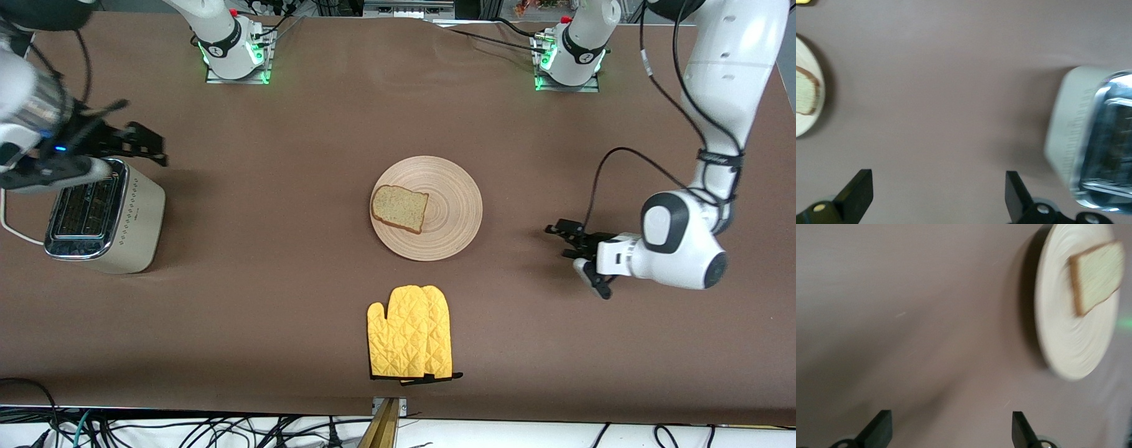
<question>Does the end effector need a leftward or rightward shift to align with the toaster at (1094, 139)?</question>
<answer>right</answer>
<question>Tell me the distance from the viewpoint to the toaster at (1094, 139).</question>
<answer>about 376 millimeters</answer>
